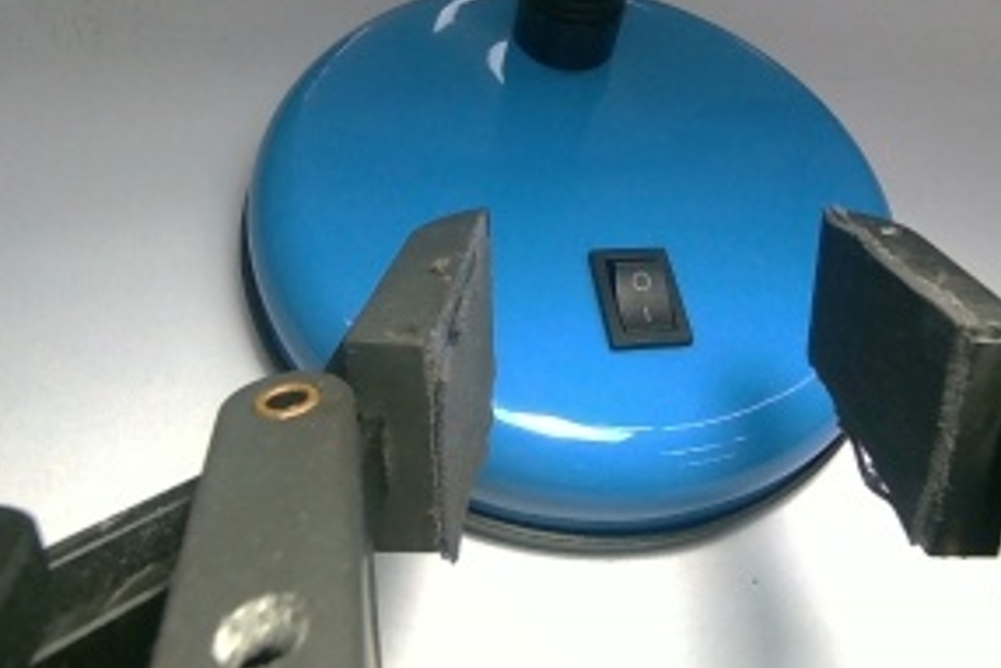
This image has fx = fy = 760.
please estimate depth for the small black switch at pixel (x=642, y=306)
135mm
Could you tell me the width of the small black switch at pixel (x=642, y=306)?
15mm
